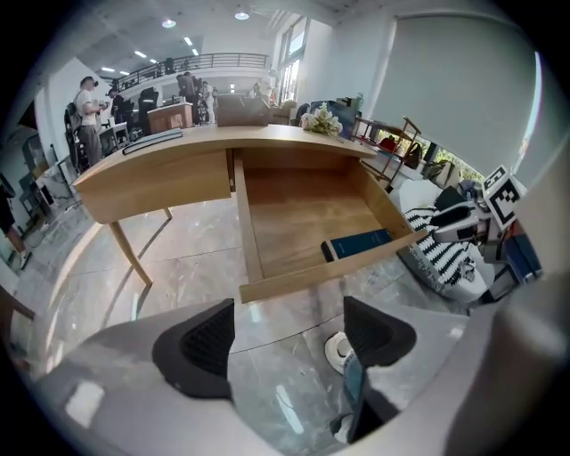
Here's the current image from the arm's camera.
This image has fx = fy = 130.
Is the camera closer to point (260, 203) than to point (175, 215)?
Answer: Yes
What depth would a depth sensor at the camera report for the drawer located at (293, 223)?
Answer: About 253 mm
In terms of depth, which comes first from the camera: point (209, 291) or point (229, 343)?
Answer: Point (229, 343)
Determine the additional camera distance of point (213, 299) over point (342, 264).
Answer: About 252 mm
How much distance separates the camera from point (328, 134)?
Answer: About 475 mm
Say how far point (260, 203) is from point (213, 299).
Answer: About 381 mm
